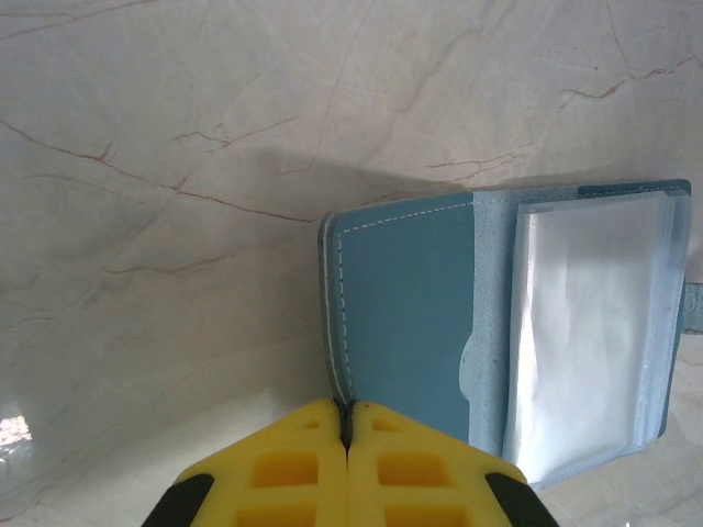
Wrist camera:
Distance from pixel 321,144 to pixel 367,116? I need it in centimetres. 1.4 cm
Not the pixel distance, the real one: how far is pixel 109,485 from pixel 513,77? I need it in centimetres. 14.6 cm
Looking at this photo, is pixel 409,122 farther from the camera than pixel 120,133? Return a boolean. true
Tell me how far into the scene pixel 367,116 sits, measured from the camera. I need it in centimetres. 10.5 cm
